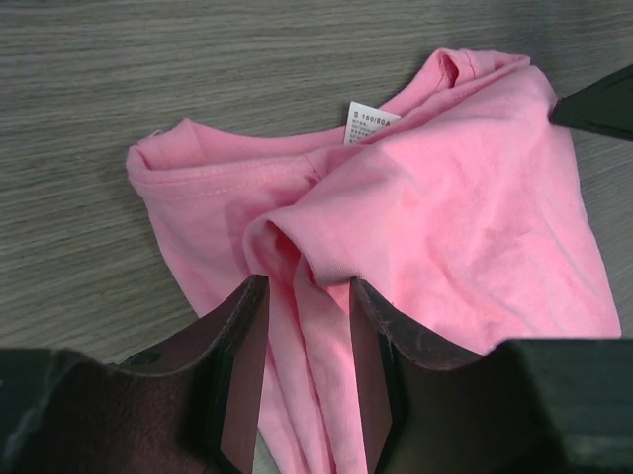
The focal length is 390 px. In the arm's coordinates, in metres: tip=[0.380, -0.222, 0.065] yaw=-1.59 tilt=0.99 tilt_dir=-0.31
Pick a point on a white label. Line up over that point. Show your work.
White label: at (366, 118)
Going straight down, the gripper lands at: (306, 286)
Gap right in the image ≈ 0.049 m
Gap up in the image ≈ 0.086 m
Image right, in the arm's axes = (cos(yaw), sin(yaw)) = (cos(-1.59), sin(-1.59)) = (-0.019, -1.000)
Image up, in the arm's axes = (-sin(yaw), cos(yaw)) = (1.000, -0.019)
Move = gap right × image right + gap up × image up = 0.049 × (-0.019, -1.000) + 0.086 × (1.000, -0.019) = (0.085, -0.051) m
New position = tip + move = (0.380, -0.222) + (0.085, -0.051) = (0.465, -0.273) m
Length of the move = √(0.085² + (-0.051)²) = 0.099 m
Lined up before the move (within 0.02 m)? 0.099 ≥ 0.02, so no
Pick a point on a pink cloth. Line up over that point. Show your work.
Pink cloth: at (453, 207)
Going straight down, the gripper lands at: (306, 286)
Gap right in the image ≈ 0.081 m
Gap up in the image ≈ 0.036 m
Image right, in the arm's axes = (cos(yaw), sin(yaw)) = (cos(-1.59), sin(-1.59)) = (-0.019, -1.000)
Image up, in the arm's axes = (-sin(yaw), cos(yaw)) = (1.000, -0.019)
Move = gap right × image right + gap up × image up = 0.081 × (-0.019, -1.000) + 0.036 × (1.000, -0.019) = (0.034, -0.082) m
New position = tip + move = (0.380, -0.222) + (0.034, -0.082) = (0.414, -0.304) m
Length of the move = √(0.034² + (-0.082)²) = 0.089 m
Lined up before the move (within 0.02 m)? 0.089 ≥ 0.02, so no
